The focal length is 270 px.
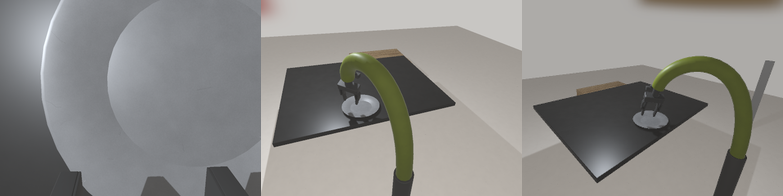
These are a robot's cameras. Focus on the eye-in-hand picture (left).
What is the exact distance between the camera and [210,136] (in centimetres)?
21.8

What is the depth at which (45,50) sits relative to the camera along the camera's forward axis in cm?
21.8

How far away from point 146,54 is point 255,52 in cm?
8.4

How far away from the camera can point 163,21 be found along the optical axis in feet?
0.723

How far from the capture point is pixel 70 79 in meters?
0.222

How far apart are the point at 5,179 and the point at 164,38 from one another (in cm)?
19.0

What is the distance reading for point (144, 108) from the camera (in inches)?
8.83

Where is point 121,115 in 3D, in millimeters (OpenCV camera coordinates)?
(-8, 15, 227)

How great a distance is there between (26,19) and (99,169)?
0.145 m

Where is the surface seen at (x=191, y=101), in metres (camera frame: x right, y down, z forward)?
(0.049, 0.003, 0.219)

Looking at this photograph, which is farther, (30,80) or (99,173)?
(30,80)

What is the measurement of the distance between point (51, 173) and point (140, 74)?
119 millimetres

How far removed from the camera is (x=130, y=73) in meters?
0.225

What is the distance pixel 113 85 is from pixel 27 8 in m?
0.103

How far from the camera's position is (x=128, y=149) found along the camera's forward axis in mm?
225

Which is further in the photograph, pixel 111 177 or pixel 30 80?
pixel 30 80

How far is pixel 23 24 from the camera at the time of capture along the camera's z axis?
0.788ft

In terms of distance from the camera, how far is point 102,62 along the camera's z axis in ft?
0.742

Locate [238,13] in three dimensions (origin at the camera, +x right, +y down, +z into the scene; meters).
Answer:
(0.083, -0.065, 0.213)

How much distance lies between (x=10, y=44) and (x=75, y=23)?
0.069m
